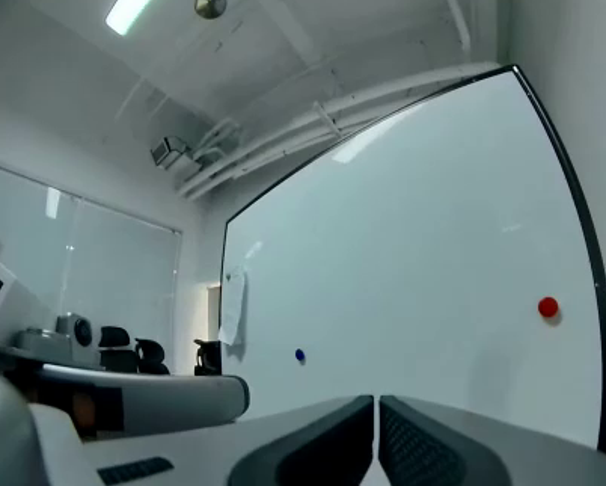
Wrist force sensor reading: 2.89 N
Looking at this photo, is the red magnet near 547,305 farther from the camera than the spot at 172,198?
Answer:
No
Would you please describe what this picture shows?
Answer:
The picture shows an indoor room viewed from a low angle, with a large whiteboard, dark chairs in the background, pipes along the ceiling, and the dark tips of a gripper at the bottom edge.
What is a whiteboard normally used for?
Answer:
Writing and drawing with erasable markers.
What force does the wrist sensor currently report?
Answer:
The wrist sensor reports a force of 2.89 N.
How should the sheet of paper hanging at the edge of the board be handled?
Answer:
Gently, to avoid tearing it.
